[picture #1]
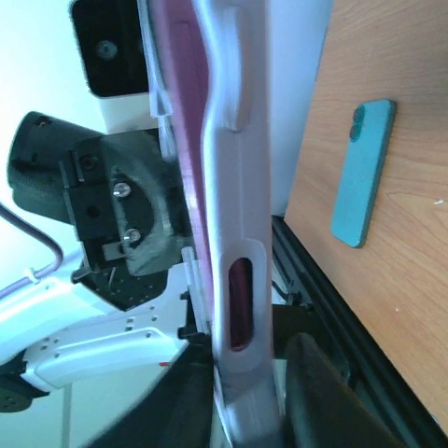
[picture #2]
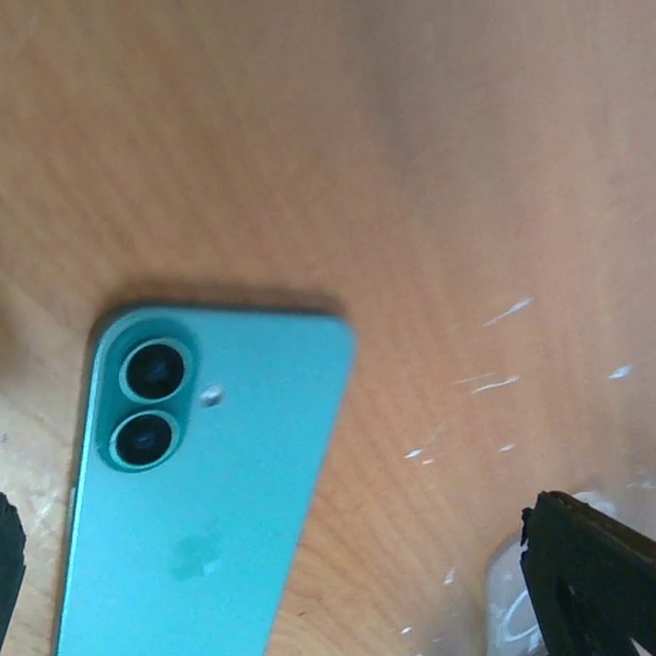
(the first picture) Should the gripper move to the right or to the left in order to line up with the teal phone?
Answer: Right
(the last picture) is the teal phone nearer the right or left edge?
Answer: Left
